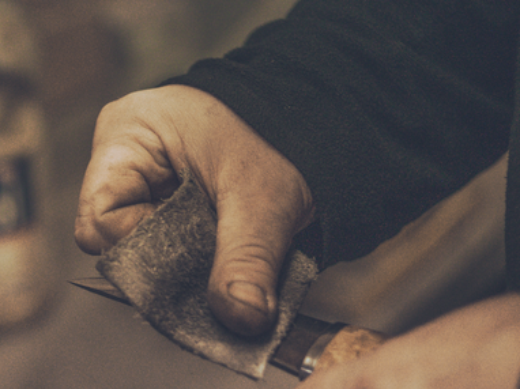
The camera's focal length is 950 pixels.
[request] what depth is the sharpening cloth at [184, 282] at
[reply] about 36.0 centimeters
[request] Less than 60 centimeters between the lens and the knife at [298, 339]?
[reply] yes
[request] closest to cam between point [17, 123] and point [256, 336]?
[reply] point [256, 336]
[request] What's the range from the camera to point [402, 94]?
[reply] about 35.2 centimeters
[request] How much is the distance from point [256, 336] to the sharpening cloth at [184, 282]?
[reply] about 3.4 centimeters
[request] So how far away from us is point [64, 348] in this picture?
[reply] about 88.4 centimeters
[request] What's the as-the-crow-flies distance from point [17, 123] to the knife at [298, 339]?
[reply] about 47.3 centimeters
